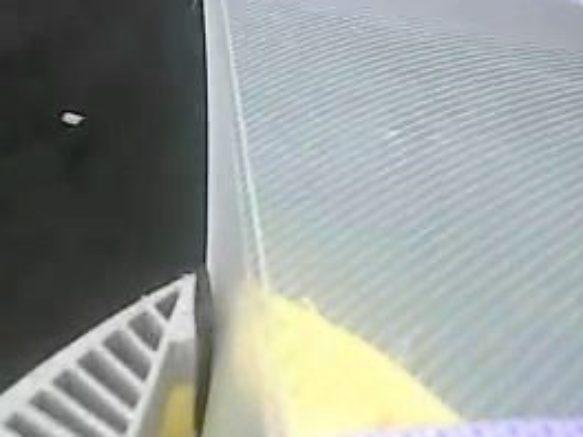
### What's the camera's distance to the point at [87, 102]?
25.6 cm.

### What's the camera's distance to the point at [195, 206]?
25.6 cm.

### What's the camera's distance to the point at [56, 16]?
26.0 cm.

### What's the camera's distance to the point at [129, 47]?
26.1 cm.

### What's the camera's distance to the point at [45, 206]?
25.0 cm.

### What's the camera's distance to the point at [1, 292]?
24.5 cm.

